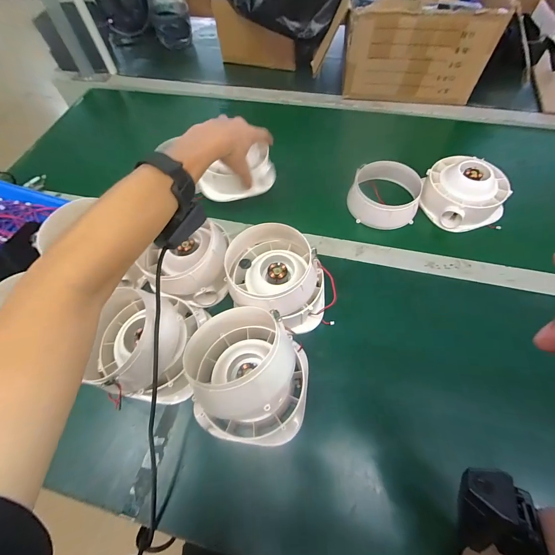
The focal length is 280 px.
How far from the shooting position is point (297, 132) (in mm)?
888

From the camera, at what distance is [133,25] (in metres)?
0.840

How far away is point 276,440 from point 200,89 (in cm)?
87.4

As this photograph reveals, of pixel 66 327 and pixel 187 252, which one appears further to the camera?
pixel 187 252

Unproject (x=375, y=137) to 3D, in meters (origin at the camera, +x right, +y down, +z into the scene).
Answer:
(0.295, -0.422, 0.852)

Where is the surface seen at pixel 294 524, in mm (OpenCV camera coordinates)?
(29, 430, 494)

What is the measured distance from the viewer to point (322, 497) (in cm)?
51.0

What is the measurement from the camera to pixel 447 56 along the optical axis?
58.5 cm

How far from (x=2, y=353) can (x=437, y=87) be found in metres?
0.846

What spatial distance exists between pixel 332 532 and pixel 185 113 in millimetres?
1147

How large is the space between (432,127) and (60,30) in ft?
3.237

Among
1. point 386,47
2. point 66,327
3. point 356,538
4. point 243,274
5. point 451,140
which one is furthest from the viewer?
point 451,140

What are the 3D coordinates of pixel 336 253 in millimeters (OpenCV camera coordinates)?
(100, -41, 482)

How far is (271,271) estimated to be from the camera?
39.5 cm

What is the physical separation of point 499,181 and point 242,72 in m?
0.728

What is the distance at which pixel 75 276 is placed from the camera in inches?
8.22

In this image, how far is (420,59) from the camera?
0.588 metres

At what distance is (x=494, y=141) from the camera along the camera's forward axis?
727mm

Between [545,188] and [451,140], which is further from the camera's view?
[451,140]

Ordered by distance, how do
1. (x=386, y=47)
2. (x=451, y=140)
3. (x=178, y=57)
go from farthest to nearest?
1. (x=178, y=57)
2. (x=451, y=140)
3. (x=386, y=47)

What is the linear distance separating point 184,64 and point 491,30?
83.0 centimetres

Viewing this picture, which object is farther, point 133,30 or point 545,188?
point 133,30

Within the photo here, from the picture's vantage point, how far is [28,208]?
519 mm
